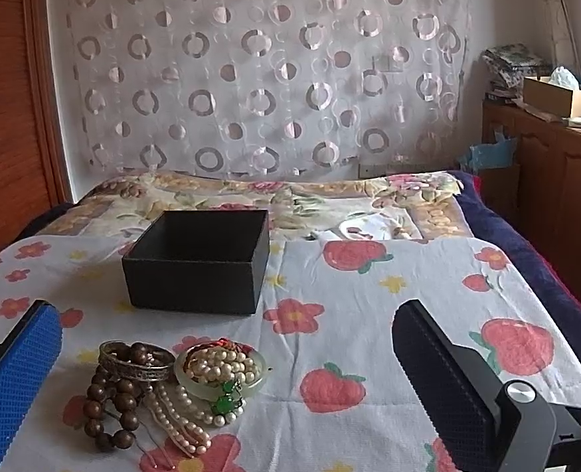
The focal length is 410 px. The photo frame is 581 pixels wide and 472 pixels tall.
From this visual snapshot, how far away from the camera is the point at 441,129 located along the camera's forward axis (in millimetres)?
2134

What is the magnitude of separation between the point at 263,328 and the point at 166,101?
2.031m

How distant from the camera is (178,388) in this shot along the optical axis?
286mm

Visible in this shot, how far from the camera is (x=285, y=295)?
0.413 metres

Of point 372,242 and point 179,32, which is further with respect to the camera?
point 179,32

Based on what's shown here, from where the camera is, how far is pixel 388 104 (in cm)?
210.1

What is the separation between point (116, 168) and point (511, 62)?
235.2 cm

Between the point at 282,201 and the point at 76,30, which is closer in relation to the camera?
the point at 282,201

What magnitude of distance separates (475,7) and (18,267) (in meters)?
2.380

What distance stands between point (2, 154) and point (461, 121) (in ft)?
7.245

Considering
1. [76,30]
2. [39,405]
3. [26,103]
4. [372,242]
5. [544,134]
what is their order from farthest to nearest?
1. [76,30]
2. [544,134]
3. [26,103]
4. [372,242]
5. [39,405]

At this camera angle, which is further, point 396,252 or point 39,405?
point 396,252

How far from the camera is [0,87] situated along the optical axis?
3.215ft

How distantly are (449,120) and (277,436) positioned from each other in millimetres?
2203

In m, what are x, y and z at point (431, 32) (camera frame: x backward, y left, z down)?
(-1.918, -0.797, -1.057)

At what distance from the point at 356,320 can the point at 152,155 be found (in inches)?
83.37

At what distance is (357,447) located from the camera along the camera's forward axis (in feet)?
0.801

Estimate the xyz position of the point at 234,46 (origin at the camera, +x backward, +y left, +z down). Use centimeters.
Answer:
(-198.3, 27.5, -99.9)

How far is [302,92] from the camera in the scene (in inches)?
82.32

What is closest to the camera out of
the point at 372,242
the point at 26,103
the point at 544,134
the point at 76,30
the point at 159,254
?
the point at 159,254

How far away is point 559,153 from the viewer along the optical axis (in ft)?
4.713

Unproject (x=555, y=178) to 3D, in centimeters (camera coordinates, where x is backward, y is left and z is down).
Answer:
(-148.5, -115.5, -20.7)

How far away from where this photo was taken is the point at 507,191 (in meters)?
1.777
